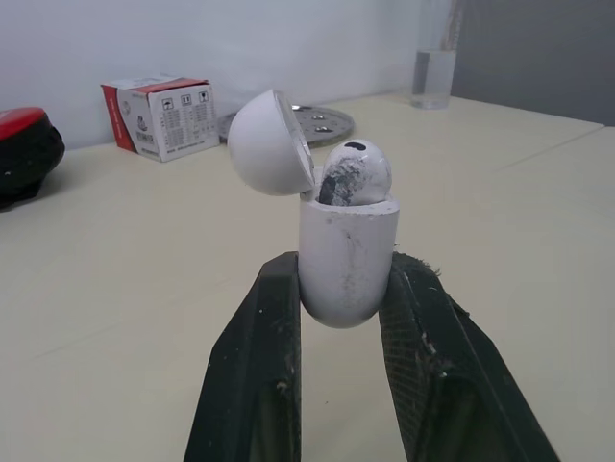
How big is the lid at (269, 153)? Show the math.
Real size ~ 2.0 cm
Edges: (250, 101), (285, 194)
Size in the image = sqrt((285 - 250)**2 + (194 - 101)**2) = 99 px
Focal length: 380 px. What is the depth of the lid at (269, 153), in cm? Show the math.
Distance = focal length * real size / size in the image = 380 * 2.0 / 99 = 7.7 cm
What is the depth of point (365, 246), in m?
0.075
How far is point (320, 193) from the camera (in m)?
0.076
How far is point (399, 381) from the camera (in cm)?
7.3
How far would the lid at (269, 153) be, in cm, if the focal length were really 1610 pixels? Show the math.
Distance = focal length * real size / size in the image = 1610 * 2.0 / 99 = 32.5 cm
